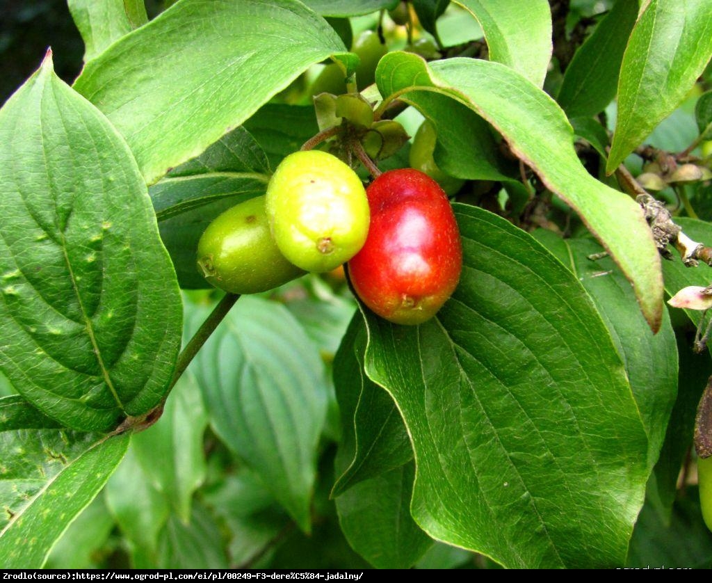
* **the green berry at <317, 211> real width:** 0.4 inches
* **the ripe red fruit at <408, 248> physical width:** 0.4 inches
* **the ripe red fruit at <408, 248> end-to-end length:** 0.7 inches
